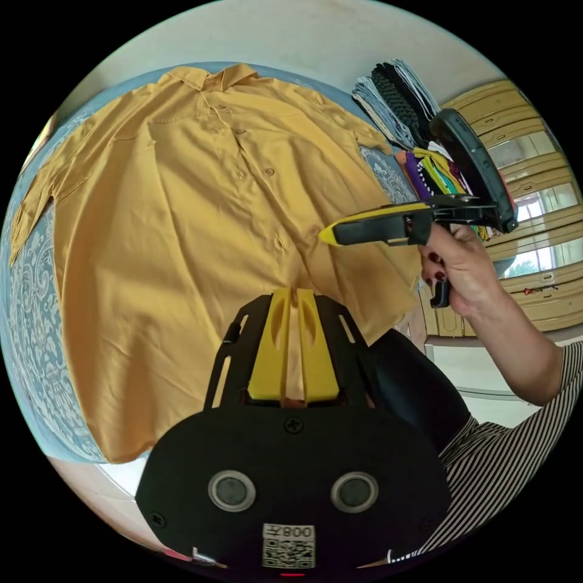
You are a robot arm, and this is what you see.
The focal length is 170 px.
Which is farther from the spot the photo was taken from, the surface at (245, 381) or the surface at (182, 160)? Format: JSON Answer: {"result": "surface at (182, 160)"}
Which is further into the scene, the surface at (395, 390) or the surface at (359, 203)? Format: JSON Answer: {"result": "surface at (359, 203)"}
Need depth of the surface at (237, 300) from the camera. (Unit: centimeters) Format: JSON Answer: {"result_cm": 18.5}
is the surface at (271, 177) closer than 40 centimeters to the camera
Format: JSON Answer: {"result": true}
